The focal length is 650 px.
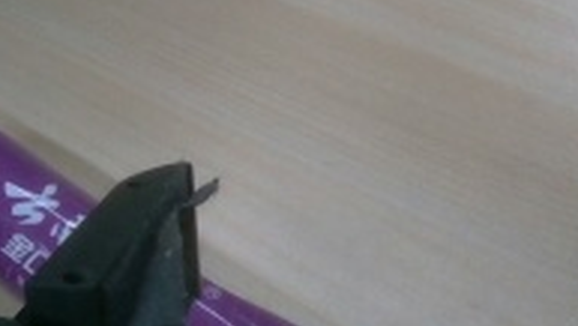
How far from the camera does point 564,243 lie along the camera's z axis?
15.4 cm

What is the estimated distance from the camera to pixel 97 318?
0.066 m

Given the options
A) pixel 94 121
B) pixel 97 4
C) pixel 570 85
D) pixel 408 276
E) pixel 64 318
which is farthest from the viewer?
pixel 97 4

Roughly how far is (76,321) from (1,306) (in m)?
0.118

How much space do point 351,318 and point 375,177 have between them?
0.131 ft

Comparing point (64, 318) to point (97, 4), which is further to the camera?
point (97, 4)

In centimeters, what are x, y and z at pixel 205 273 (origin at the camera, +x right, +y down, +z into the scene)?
(-2.1, 2.8, 16.7)

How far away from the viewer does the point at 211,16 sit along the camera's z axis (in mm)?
223

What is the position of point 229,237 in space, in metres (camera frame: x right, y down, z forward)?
(-0.015, 0.020, 0.172)

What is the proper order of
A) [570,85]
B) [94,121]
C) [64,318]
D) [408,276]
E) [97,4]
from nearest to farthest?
1. [64,318]
2. [408,276]
3. [570,85]
4. [94,121]
5. [97,4]

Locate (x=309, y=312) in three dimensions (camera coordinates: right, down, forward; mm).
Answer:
(5, 36, 156)

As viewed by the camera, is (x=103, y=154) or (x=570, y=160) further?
(x=103, y=154)

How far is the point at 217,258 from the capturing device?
0.555ft

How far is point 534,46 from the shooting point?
0.630 ft

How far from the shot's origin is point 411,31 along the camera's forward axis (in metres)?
0.204

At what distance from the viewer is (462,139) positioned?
177 millimetres

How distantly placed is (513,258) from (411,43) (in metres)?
0.078

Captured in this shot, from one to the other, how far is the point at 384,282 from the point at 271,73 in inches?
3.11

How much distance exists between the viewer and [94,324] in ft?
0.218

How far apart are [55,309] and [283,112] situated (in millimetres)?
132

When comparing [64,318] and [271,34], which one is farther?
[271,34]

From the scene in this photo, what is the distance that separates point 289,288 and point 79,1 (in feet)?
0.462

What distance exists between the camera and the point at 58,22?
235mm
